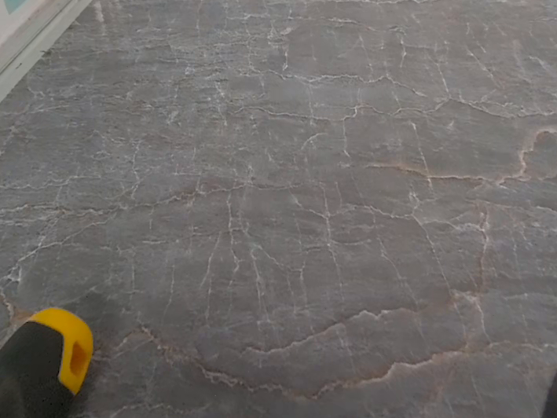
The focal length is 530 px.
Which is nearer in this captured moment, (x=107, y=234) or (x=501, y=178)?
(x=107, y=234)

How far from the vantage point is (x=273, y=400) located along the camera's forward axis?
0.21 m

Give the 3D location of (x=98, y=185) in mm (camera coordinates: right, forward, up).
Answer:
(-90, 264, 13)

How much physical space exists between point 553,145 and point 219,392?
0.679ft

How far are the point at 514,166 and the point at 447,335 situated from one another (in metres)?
0.10

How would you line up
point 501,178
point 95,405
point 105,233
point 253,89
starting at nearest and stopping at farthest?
point 95,405 → point 105,233 → point 501,178 → point 253,89

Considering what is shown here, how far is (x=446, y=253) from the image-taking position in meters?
0.24

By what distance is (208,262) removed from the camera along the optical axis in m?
0.24

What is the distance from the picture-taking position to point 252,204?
25.7 cm

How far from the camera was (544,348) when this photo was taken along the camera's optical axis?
21.8 cm

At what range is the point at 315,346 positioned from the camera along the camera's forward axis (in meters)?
0.22

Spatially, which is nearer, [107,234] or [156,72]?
[107,234]

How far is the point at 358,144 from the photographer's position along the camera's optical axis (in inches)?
11.06

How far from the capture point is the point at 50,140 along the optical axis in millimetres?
281

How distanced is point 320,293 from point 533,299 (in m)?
0.09

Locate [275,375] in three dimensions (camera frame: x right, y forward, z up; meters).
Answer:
(-0.001, 0.212, -0.056)

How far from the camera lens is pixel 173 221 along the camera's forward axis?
0.25 meters

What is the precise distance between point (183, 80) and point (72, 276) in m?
0.13

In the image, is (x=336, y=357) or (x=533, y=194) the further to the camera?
(x=533, y=194)

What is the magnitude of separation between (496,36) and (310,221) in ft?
0.64

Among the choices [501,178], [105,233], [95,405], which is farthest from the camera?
[501,178]

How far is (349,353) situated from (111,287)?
10.1 cm

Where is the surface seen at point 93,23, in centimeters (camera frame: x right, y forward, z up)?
(-12.8, 34.5, 12.0)
